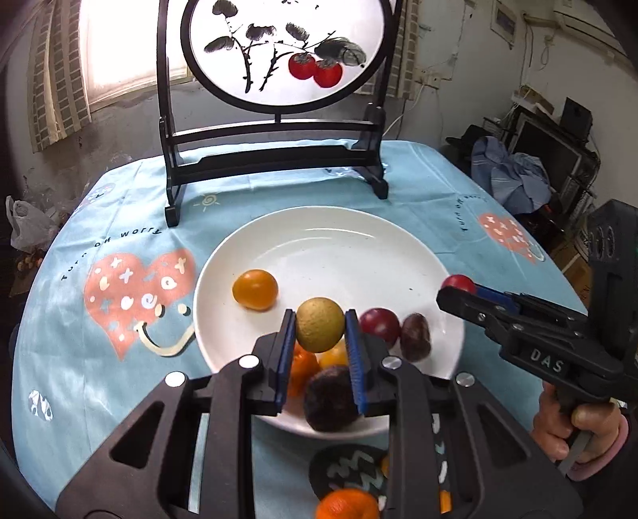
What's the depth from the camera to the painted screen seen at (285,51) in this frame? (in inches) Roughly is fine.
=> Somewhere near 10 in.
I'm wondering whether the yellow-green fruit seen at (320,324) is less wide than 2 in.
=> yes
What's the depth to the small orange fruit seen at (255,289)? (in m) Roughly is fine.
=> Roughly 0.21 m from the viewpoint.
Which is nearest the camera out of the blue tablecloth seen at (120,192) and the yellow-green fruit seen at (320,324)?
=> The yellow-green fruit is the nearer one.
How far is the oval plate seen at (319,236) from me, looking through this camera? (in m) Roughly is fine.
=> Roughly 0.30 m.
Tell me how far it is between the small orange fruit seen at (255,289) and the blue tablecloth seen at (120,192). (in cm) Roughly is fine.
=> About 39 cm apart.
